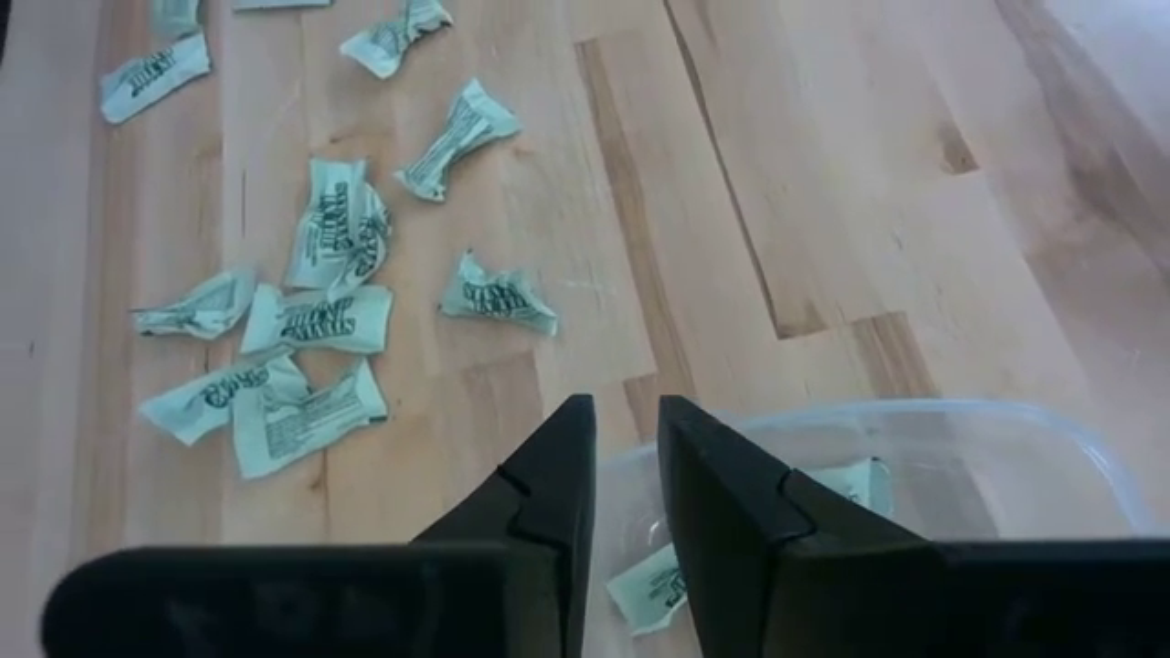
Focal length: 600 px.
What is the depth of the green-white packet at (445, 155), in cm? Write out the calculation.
Physical span: about 5.3 cm
Edge pixels: (410, 191), (498, 103)
Span in the image = sqrt((498 - 410)^2 + (191 - 103)^2) = 124 px
Distance = focal length * physical span / span in the image = 600 * 5.3 / 124 = 25.6 cm
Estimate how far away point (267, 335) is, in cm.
24.3
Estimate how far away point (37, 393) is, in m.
0.261
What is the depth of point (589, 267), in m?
0.231
